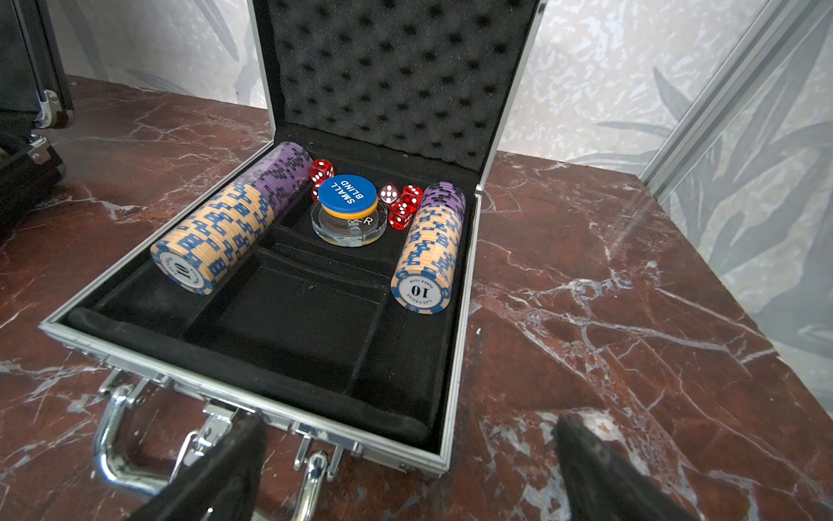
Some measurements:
Which of the case at [391, 80] and the blue disc at [345, 192] is closer to the fingertips? Reply in plain English.
Go with the blue disc.
